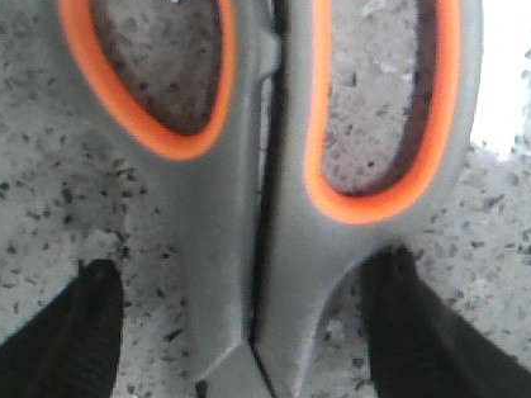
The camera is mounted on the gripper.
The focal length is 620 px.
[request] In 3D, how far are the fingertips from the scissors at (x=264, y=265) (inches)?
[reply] 0.3 inches
